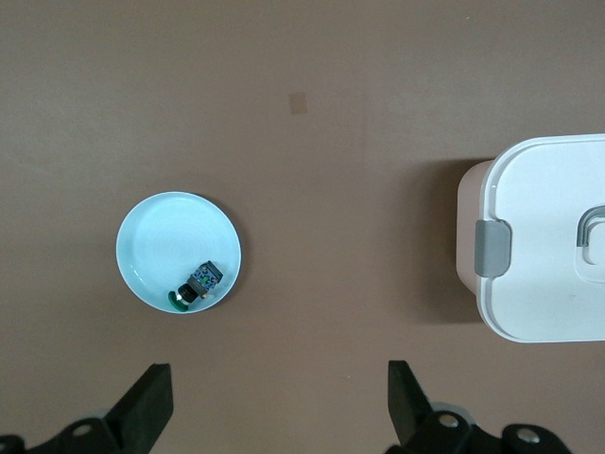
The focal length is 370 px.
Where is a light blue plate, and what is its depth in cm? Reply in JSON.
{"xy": [170, 241], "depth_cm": 55.4}
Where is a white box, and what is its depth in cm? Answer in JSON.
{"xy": [548, 284], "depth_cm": 40.2}
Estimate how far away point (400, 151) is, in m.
0.535
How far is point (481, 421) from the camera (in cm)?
60.4
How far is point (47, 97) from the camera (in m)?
0.523
